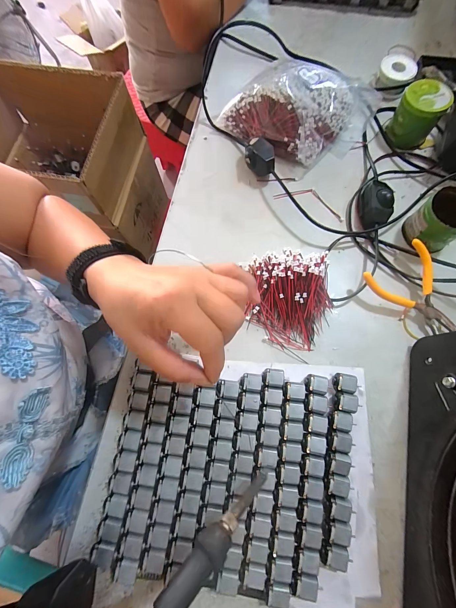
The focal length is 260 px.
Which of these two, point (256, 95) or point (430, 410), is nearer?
point (430, 410)

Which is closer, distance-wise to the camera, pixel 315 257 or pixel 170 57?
pixel 315 257

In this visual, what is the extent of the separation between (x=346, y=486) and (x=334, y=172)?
1.265 ft

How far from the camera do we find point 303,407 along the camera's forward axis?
0.263 m

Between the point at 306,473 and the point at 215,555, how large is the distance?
0.385 feet

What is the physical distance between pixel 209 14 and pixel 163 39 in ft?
0.425

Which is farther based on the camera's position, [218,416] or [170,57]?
[170,57]

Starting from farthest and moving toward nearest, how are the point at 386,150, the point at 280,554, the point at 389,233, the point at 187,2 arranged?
1. the point at 187,2
2. the point at 386,150
3. the point at 389,233
4. the point at 280,554

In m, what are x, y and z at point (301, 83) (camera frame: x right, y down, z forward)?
(0.098, -0.289, 0.355)

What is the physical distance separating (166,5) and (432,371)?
743 mm

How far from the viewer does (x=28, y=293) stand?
0.192 metres

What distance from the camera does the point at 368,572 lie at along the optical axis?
22.5 centimetres

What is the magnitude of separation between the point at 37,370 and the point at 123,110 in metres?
0.472

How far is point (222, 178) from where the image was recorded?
1.235ft

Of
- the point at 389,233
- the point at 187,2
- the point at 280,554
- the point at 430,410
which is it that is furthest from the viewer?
the point at 187,2

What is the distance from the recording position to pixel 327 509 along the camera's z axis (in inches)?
9.21

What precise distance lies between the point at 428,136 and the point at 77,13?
2.085 m

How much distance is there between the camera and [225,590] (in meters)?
0.216

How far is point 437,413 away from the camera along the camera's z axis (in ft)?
0.773

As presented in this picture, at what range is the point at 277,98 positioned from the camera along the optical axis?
349mm

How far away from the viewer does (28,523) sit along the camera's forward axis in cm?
33.5

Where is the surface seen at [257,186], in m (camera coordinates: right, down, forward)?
(0.042, -0.164, 0.371)

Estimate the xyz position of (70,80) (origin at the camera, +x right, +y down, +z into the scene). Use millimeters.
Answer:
(-276, -390, 480)
